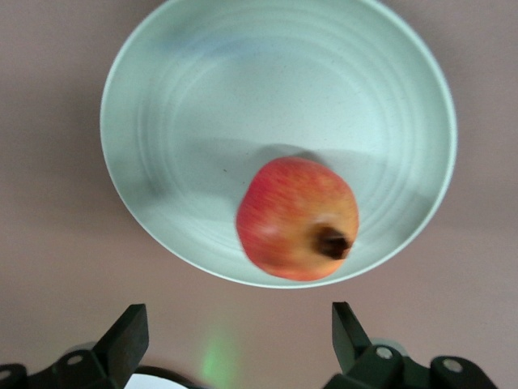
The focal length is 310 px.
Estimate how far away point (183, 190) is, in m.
0.24
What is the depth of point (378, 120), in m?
0.19
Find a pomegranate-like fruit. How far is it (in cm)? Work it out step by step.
Position in the image: (299, 220)
Endpoints: (274, 275), (322, 164)
Span in the image = √((322 - 274)² + (275 - 164)²) = 121 px
True span ≈ 7.5 cm
Distance from the camera = focal length · true span / span in the image = 310 · 7.5 / 121 = 19.2 cm
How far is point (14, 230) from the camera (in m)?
0.31
